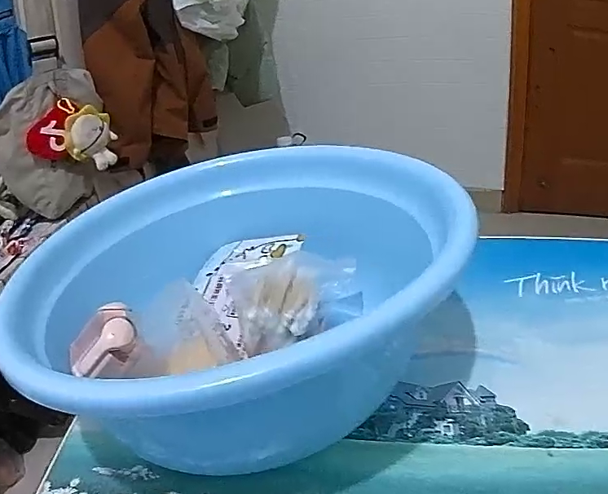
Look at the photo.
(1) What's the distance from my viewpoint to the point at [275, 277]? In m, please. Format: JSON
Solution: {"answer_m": 0.299}
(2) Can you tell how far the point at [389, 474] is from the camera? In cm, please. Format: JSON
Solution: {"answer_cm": 21.5}
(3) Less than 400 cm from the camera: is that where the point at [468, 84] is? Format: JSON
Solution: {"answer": true}
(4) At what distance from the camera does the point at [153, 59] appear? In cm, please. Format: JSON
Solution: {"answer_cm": 102.3}
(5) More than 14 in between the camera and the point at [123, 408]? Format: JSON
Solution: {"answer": false}
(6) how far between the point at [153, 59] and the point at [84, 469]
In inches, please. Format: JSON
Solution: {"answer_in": 38.0}
